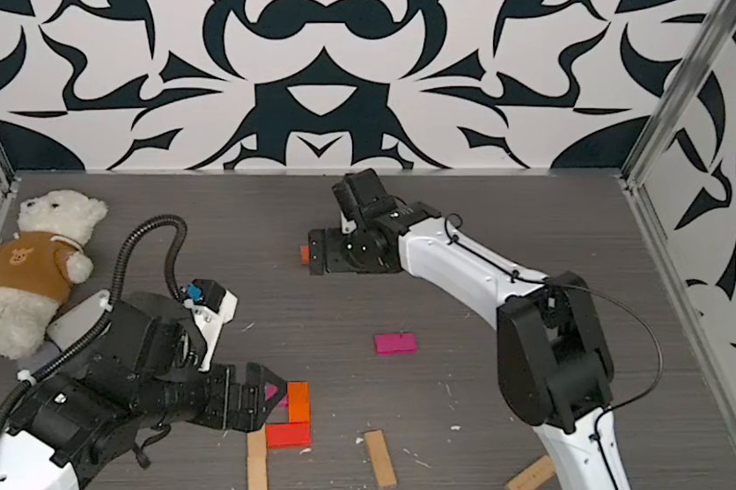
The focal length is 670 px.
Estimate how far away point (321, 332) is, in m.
1.018
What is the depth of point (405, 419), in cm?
94.3
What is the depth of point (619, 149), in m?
1.248
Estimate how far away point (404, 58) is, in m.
1.095
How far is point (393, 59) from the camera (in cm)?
109.7
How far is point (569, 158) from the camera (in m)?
1.253
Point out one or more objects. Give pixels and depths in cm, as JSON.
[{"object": "red block", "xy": [294, 435], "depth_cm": 91.3}, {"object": "magenta block", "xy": [386, 343], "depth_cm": 100.0}, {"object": "white teddy bear brown shirt", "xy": [26, 276], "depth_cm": 99.6}]
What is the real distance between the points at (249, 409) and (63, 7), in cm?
70.1
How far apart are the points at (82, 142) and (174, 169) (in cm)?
17.3
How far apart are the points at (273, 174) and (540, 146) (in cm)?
50.1
